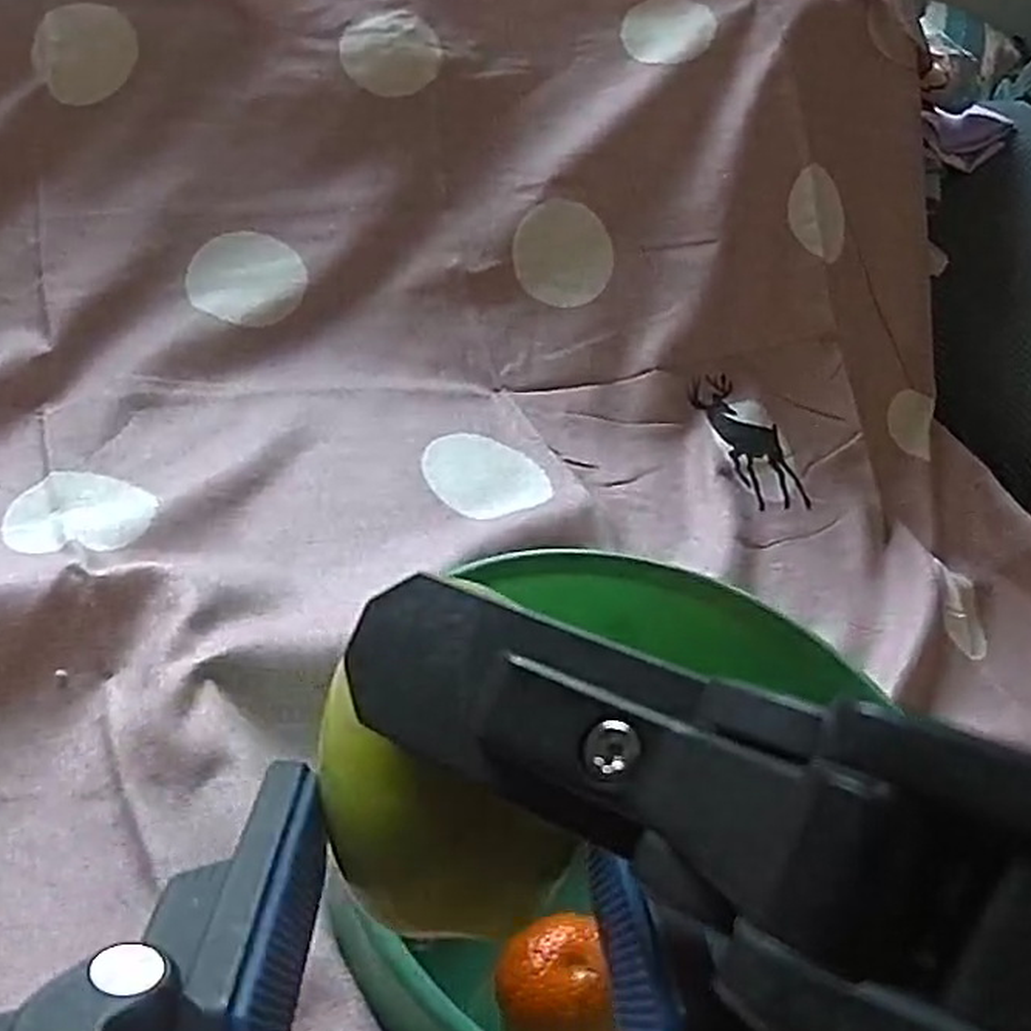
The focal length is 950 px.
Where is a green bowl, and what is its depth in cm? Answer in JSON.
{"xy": [433, 1005], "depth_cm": 18.2}
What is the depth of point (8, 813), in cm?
26.3
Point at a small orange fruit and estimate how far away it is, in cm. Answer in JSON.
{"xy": [554, 971], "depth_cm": 24.1}
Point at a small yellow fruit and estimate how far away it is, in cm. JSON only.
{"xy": [433, 852], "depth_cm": 10.1}
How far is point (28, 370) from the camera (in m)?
0.402
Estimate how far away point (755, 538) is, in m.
0.509
